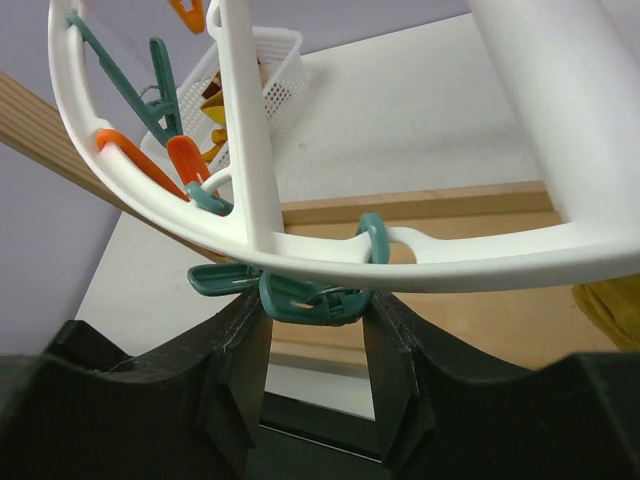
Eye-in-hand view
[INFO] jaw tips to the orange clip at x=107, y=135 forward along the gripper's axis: 4.0 centimeters.
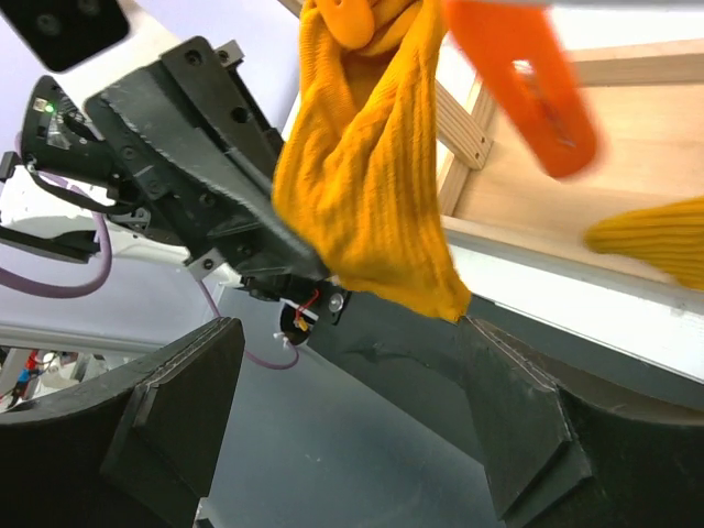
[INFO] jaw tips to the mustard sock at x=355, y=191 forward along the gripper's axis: 2.3 centimeters.
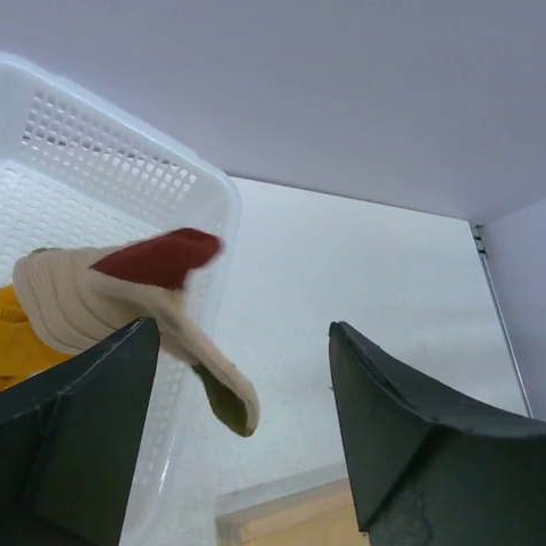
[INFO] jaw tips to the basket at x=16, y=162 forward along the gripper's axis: 29.2 centimeters.
